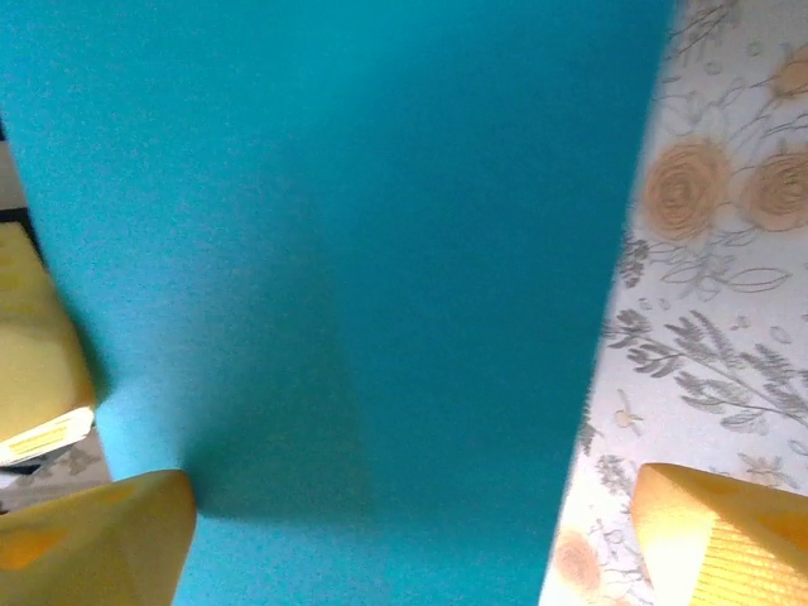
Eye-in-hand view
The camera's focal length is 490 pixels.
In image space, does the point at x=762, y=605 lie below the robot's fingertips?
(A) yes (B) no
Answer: A
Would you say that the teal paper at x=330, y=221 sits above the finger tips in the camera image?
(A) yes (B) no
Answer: A
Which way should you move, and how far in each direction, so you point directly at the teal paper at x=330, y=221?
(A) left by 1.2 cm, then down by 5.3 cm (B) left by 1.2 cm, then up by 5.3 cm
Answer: B
